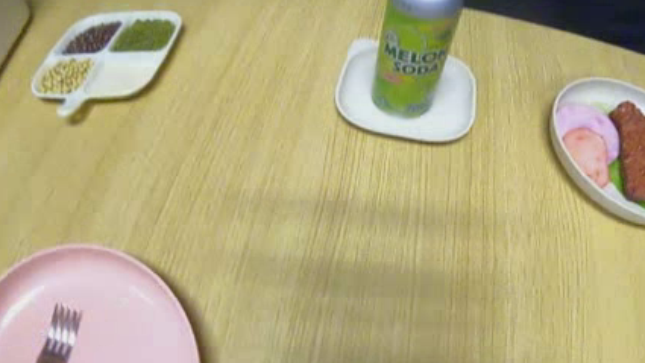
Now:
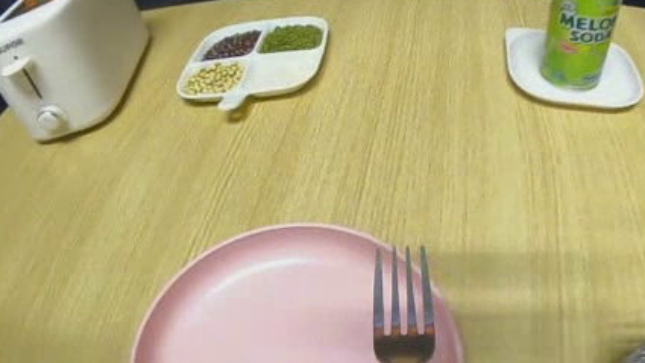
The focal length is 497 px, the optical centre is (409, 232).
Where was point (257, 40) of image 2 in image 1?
[114, 34]
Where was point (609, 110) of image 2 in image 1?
[427, 143]
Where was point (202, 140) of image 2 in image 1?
[45, 139]
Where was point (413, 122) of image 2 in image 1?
[227, 139]
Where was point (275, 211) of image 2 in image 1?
[87, 222]
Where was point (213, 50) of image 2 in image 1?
[74, 42]
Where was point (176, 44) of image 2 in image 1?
[48, 29]
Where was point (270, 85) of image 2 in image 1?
[110, 89]
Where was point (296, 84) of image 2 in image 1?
[133, 89]
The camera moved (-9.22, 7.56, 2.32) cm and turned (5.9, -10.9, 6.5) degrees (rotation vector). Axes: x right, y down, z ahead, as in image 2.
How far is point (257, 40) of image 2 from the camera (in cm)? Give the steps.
Match in image 1: (114, 34)
Lens distortion: too large to triangulate
Estimated depth ≈ 51.3 cm
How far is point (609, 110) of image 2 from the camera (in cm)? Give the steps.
Match in image 1: (427, 143)
Lens distortion: too large to triangulate
Estimated depth ≈ 43.5 cm
